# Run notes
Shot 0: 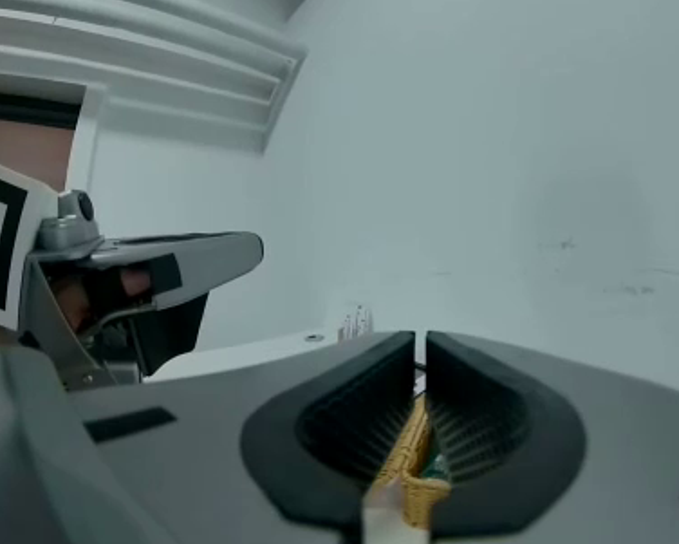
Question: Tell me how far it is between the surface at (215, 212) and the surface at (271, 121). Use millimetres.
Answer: About 565 millimetres, straight-line.

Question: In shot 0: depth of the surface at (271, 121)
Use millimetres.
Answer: The camera is 1375 millimetres from the surface at (271, 121).

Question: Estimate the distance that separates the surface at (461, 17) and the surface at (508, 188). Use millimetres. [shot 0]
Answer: Around 470 millimetres.

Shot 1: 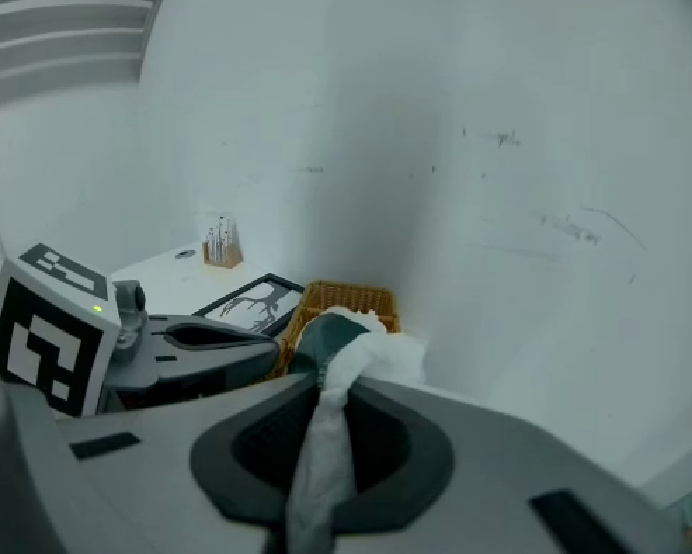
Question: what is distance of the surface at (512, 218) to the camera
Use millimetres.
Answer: The surface at (512, 218) sits about 215 millimetres away.

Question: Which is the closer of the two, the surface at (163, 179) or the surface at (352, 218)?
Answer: Looks like the surface at (352, 218).

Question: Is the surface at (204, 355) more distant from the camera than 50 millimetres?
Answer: Yes.

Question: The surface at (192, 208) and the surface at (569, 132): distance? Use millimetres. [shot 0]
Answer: Looks like 1553 millimetres.

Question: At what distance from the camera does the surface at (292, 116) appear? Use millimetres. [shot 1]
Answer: Looks like 298 millimetres.

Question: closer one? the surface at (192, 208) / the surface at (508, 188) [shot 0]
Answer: Should be the surface at (508, 188).

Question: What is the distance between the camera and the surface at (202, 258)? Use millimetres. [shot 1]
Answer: Depth: 544 millimetres.

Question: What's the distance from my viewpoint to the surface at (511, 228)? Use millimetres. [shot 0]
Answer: About 438 millimetres.

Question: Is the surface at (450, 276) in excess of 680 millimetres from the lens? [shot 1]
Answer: No.

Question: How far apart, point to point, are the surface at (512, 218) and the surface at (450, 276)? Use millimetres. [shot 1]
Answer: Approximately 109 millimetres.

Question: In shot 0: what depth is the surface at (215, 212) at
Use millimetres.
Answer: Somewhere near 1418 millimetres.

